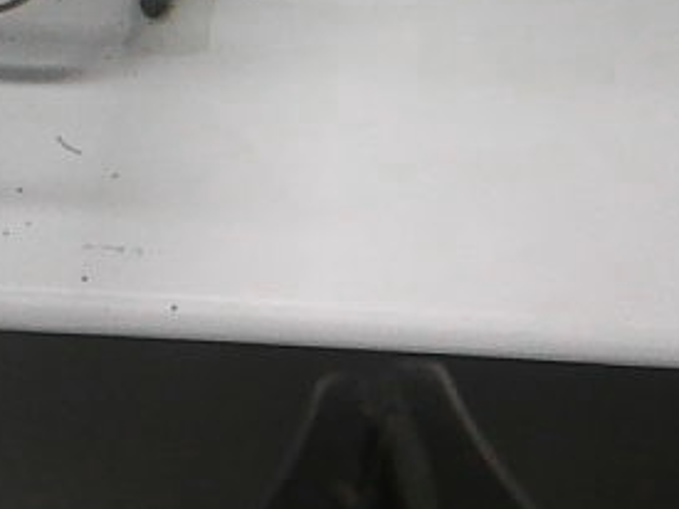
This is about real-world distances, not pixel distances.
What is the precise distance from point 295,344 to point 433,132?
0.087m

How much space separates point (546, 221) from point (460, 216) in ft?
0.094

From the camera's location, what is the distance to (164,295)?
15.91 inches

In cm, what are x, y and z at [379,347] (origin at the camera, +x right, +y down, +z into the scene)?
(1.3, 3.0, 39.8)

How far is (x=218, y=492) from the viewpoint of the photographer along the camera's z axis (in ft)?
3.577

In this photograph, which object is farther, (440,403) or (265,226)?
(265,226)

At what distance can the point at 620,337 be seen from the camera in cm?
39.1

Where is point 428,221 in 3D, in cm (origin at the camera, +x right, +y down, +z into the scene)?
(3.0, -1.1, 40.7)

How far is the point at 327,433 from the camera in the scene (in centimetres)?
10.0

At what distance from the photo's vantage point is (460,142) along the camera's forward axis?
16.36 inches

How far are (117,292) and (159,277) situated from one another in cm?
1.4

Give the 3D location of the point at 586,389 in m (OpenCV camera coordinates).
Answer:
(0.207, 0.112, 1.029)

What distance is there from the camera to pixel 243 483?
109.2 cm

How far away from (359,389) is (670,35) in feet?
1.133

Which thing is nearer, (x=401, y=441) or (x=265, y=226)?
(x=401, y=441)

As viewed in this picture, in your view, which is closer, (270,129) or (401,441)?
(401,441)

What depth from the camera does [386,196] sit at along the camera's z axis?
0.411 meters

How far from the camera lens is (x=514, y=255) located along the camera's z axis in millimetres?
401

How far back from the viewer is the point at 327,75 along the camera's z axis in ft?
1.403

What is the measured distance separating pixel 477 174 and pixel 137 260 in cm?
11.8

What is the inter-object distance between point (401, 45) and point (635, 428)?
2.373 feet
